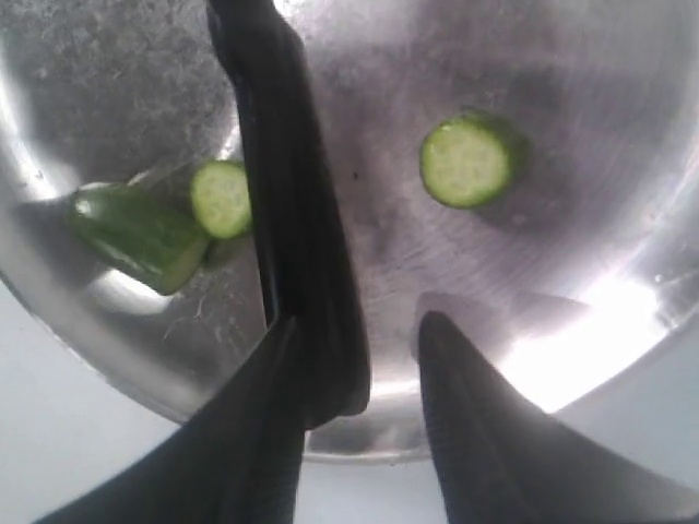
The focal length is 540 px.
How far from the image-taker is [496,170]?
0.124m

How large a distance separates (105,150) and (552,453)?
0.158 m

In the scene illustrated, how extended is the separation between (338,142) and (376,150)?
0.037ft

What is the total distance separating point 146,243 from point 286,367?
0.078 m

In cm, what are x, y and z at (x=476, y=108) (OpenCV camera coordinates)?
(3.4, -3.4, 14.3)

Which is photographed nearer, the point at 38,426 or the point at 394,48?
the point at 394,48

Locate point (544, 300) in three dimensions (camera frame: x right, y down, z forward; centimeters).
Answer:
(5.4, 1.7, 14.8)

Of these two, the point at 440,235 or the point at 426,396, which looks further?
the point at 440,235

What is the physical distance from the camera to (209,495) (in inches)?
2.47

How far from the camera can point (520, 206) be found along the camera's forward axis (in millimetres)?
145

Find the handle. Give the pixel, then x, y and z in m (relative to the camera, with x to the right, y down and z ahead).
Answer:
(292,218), at (-0.014, -0.005, 0.138)

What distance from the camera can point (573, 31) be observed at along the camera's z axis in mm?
133

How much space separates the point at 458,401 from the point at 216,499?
0.039 m

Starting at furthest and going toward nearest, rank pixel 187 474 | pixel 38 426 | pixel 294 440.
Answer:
pixel 38 426 → pixel 294 440 → pixel 187 474

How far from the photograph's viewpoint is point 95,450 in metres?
0.220

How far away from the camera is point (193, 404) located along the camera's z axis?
0.594ft

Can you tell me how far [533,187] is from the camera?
143mm

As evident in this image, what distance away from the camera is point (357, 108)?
151mm
